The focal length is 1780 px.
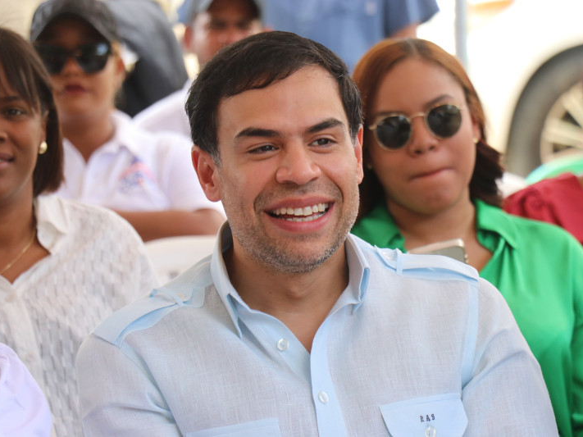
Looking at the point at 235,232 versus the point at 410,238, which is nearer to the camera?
the point at 235,232

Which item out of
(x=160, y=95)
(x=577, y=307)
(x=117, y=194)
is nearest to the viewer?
(x=577, y=307)

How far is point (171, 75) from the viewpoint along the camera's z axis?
10183 millimetres

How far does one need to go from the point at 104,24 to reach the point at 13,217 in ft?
6.40

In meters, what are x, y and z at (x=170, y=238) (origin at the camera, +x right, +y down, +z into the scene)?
(-0.42, 0.07, 6.24)

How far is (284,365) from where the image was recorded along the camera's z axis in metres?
3.74

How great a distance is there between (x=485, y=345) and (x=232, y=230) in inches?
25.0

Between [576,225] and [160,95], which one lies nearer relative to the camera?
[576,225]

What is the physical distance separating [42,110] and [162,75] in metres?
4.77

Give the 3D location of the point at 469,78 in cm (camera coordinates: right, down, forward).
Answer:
(56, -44, 562)

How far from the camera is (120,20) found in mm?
10025

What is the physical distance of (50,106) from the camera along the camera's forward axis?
5.45 m

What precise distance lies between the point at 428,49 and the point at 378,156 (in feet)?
1.20

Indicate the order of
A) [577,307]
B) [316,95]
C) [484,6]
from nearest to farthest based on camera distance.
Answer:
[316,95] < [577,307] < [484,6]

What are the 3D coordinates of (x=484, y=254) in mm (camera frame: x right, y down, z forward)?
(572, 107, 5282)

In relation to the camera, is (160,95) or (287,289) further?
(160,95)

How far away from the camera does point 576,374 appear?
4.78 m

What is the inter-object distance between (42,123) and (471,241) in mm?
1351

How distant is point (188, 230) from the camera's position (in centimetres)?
674

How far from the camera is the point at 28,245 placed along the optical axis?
525 centimetres

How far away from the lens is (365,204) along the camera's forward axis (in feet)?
18.3

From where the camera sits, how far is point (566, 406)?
4.67 metres

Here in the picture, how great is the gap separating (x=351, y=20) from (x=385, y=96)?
3605 mm
